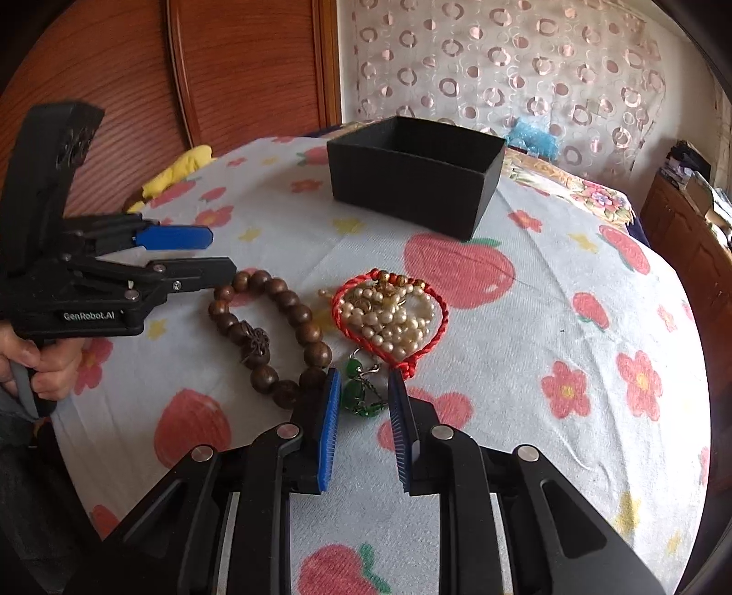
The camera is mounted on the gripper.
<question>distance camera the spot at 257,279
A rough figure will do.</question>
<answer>Judging by eye, the spot at 257,279 is 17cm from the camera.</answer>
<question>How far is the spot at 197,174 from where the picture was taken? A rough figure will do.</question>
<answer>Along the camera's viewing axis, the spot at 197,174 is 34cm out.</answer>
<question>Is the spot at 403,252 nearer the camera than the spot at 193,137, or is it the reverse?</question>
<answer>For the spot at 403,252 versus the spot at 193,137, closer to the camera is the spot at 403,252.</answer>
